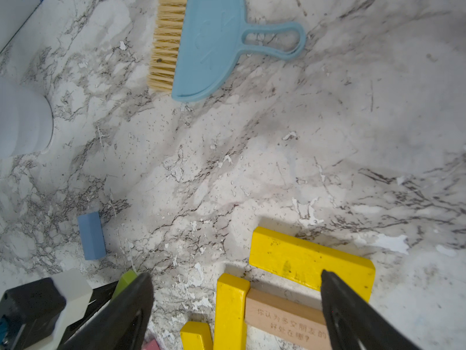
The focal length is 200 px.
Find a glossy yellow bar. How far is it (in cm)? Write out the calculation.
Location: (310, 263)
Endpoints: (305, 286), (317, 244)
Size in pixels = √((317 - 305)² + (286 - 244)²) = 44 px
Physical size ≈ 3.3 cm
Depth = focal length · physical size / size in pixels = 200 · 3.3 / 44 = 15.0 cm
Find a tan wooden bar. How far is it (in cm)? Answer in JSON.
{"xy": [283, 320], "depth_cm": 16.7}
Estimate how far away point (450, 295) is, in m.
0.13
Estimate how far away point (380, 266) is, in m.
0.15
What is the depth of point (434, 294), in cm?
13.4
